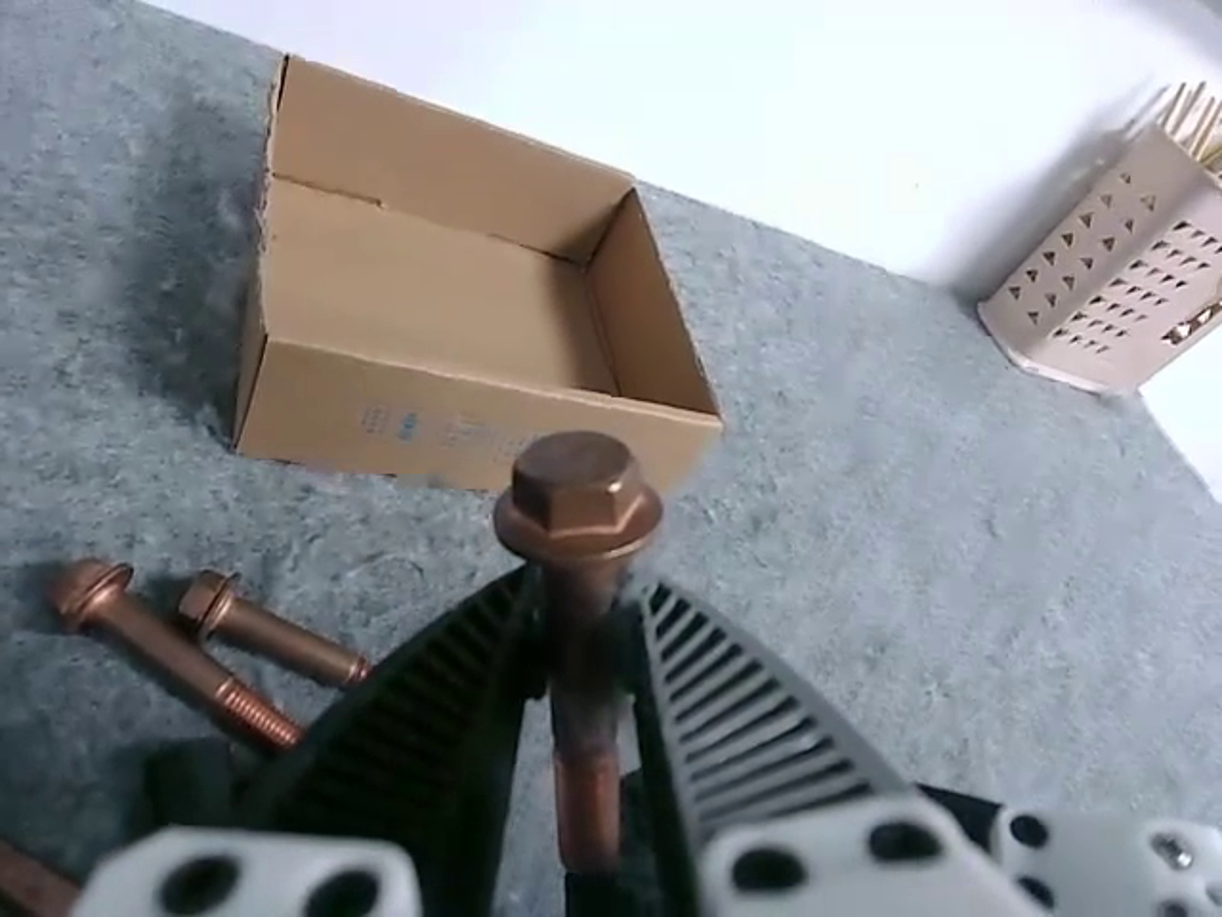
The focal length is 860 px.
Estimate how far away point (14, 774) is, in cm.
18.4
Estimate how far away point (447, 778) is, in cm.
9.1
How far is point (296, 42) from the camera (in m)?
0.415
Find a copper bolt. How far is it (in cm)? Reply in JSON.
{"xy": [575, 503], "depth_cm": 9.8}
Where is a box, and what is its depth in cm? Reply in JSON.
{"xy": [459, 409], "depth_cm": 26.3}
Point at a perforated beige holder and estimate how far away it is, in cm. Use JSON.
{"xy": [1127, 258], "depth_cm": 55.5}
